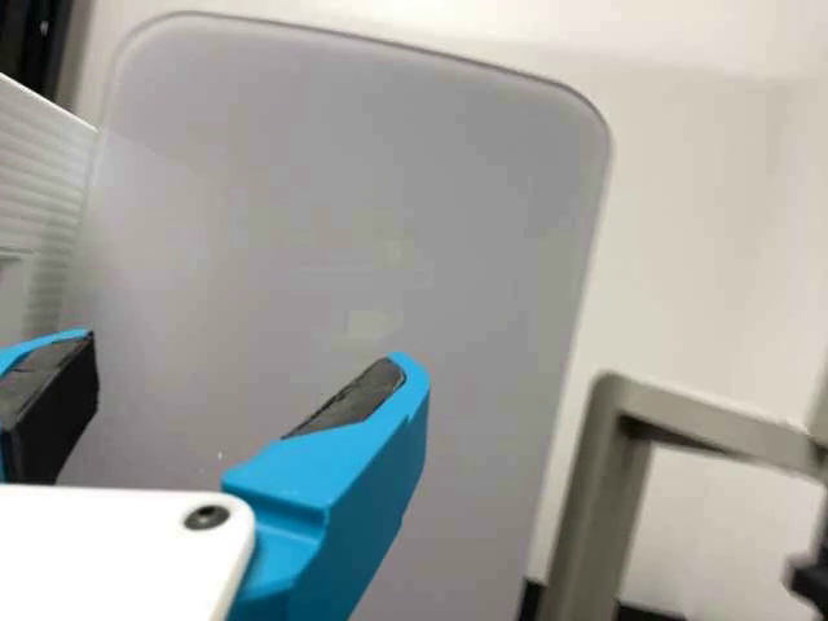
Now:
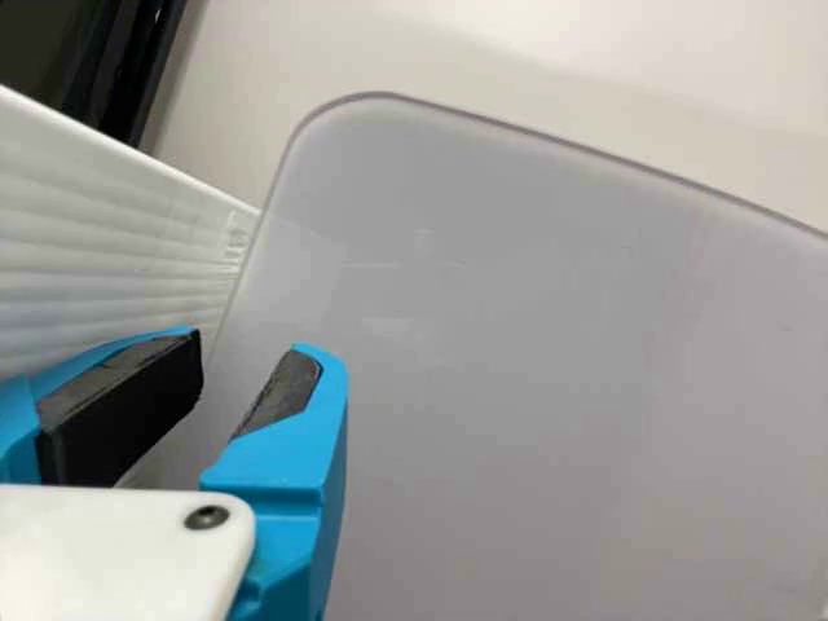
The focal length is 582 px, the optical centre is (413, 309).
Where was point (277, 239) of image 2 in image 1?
[110, 142]
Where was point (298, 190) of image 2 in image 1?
[121, 99]
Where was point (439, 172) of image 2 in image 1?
[232, 68]
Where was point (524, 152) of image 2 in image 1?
[298, 43]
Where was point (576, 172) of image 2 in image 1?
[341, 54]
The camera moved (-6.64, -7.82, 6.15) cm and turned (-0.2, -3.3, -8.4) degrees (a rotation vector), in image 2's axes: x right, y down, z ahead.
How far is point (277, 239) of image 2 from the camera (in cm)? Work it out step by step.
Match in image 1: (110, 142)
Lens distortion: small
Without the rotation = (110, 142) rotated by (0.2, 3.3, 8.4) degrees = (178, 105)
Disparity in y = 105 − 239 = -134 px
Pixels from centre = 105 − 309 = -204 px
Depth = (focal length × move down − pixels from centre × move ahead) ÷ disparity = (582 × (-7.82) − (-204) × 6.15) ÷ (-134) = (-4551.24 − (-1254.6)) ÷ (-134) = -3296.64 ÷ (-134) = 24.6 cm
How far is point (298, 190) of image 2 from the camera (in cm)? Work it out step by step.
Match in image 1: (121, 99)
Lens distortion: small
Without the rotation = (121, 99) rotated by (0.2, 3.3, 8.4) degrees = (194, 65)
Disparity in y = 65 − 190 = -125 px
Pixels from centre = 65 − 309 = -244 px
Depth = (focal length × move down − pixels from centre × move ahead) ÷ disparity = (582 × (-7.82) − (-244) × 6.15) ÷ (-125) = (-4551.24 − (-1500.6)) ÷ (-125) = -3050.64 ÷ (-125) = 24.4 cm
